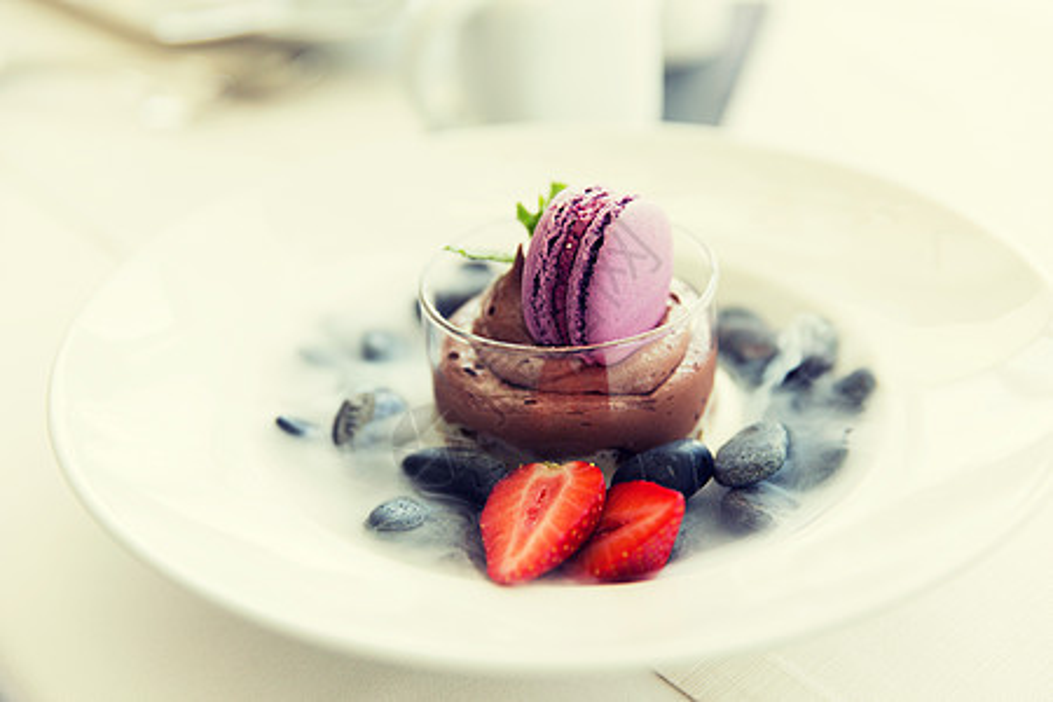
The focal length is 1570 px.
I'd like to know the width of the purple macaron. Report lengths in centimeters. Answer: 4.7
I'd like to know the width of the red strawberry slice near (539, 518). Report lengths in centimeters. Answer: 2.5
I'd like to know the width of the glass dessert cup. Report lengths in centimeters. Answer: 7.9
Compare the real-world size of the red strawberry slice near (539, 518) and the dessert glass rim. Which is larger? Answer: dessert glass rim
How much length does the macaron shell near (555, 263) have (centimeters)? Answer: 4.2
